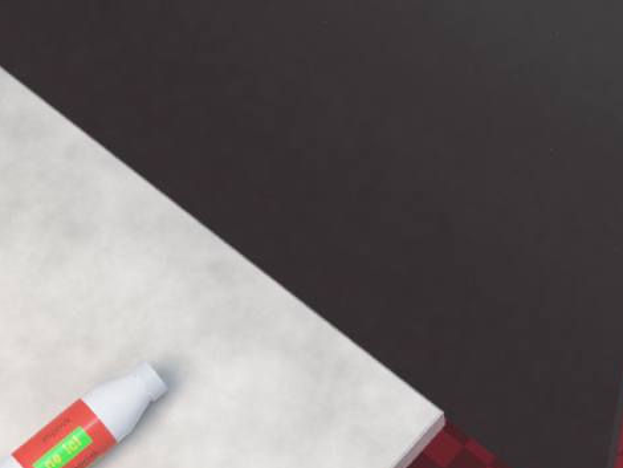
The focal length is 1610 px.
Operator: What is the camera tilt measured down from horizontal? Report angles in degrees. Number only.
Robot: 61
